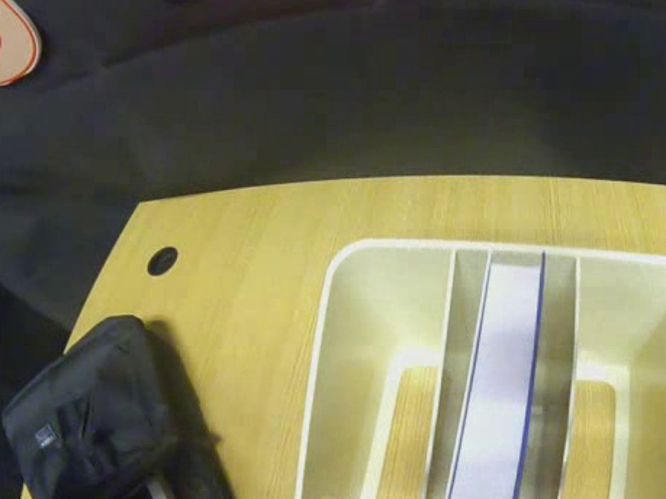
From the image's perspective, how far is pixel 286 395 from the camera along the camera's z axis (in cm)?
47.5

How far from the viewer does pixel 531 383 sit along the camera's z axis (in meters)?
0.183

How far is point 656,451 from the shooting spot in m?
0.255

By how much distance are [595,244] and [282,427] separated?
41.3 cm

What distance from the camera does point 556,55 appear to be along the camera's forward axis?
1.108 feet

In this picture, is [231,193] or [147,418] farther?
[231,193]

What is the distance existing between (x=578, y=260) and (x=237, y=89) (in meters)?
0.394

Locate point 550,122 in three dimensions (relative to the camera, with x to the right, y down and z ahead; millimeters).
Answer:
(208, -155, 420)

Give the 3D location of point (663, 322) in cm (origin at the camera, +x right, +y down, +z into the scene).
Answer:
(25.2, 5.2, 29.0)

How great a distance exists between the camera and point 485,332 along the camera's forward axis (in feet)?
0.685

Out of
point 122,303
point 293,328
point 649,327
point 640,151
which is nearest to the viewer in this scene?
point 649,327

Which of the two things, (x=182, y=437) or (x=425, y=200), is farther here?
(x=425, y=200)

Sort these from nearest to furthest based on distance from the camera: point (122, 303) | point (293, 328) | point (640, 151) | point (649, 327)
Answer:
point (649, 327), point (640, 151), point (293, 328), point (122, 303)

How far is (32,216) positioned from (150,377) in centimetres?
59.9

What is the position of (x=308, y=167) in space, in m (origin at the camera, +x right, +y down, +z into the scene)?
(-0.034, -0.124, 0.613)

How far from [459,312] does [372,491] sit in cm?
21.5

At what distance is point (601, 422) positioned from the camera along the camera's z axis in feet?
1.134

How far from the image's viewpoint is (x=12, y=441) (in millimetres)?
482

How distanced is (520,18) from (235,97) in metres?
0.308

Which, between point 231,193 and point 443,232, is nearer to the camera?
point 443,232

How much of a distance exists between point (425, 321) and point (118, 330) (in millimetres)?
375

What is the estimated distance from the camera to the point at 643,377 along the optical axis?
32.4cm

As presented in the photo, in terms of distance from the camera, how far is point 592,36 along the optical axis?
303 mm
